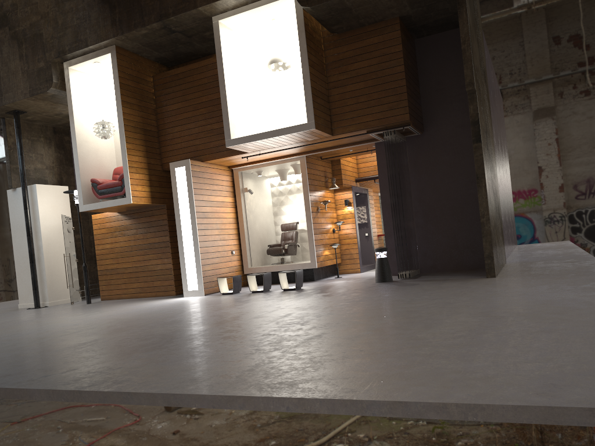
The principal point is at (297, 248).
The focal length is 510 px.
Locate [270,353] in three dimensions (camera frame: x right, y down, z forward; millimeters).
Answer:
(-234, 908, 4464)

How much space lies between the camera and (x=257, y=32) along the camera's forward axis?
1125cm

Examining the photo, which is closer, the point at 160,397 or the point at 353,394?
the point at 353,394

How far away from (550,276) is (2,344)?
8140 millimetres

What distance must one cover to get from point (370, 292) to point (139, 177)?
623 cm

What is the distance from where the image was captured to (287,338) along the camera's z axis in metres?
5.08

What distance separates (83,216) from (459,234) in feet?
36.1

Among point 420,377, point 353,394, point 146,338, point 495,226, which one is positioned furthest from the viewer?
point 495,226

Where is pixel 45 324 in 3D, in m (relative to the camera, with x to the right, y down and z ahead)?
(-4.41, 1.32, 8.98)

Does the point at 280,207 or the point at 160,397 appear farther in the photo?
the point at 280,207

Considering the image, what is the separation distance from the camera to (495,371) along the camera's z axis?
3181mm

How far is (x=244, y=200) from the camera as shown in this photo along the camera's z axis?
1314 centimetres

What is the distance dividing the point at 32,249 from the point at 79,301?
1.87 m

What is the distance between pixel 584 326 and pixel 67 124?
14551 millimetres

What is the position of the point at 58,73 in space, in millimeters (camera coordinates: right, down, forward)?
(-5581, -4103, 12041)

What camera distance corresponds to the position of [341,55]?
34.1 ft

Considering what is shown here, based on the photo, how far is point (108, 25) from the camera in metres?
11.1

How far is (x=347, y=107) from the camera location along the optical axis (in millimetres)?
10403

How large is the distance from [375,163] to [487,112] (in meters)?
4.39

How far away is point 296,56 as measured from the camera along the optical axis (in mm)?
11669

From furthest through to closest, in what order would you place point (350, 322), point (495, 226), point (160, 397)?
1. point (495, 226)
2. point (350, 322)
3. point (160, 397)

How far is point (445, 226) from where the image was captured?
11.1 m

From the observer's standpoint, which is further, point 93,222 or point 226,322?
point 93,222
